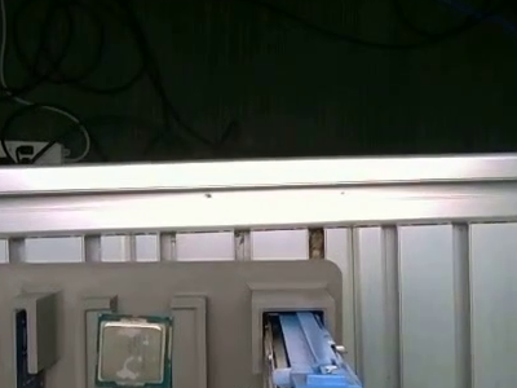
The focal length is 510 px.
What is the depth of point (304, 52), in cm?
110.6
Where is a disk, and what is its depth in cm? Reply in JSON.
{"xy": [316, 379], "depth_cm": 13.9}
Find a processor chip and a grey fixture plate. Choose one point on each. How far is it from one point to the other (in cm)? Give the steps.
Processor chip: at (131, 352), depth ≈ 25.3 cm
Grey fixture plate: at (52, 289), depth ≈ 26.2 cm
Gap across the image ≈ 5.3 cm
Depth gap = 26.2 − 25.3 = 0.9 cm
Total distance = √(gap across the image² + depth gap²) = √(5.3² + 0.9²) = 5.4 cm
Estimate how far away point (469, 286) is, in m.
0.281
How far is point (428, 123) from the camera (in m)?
1.125
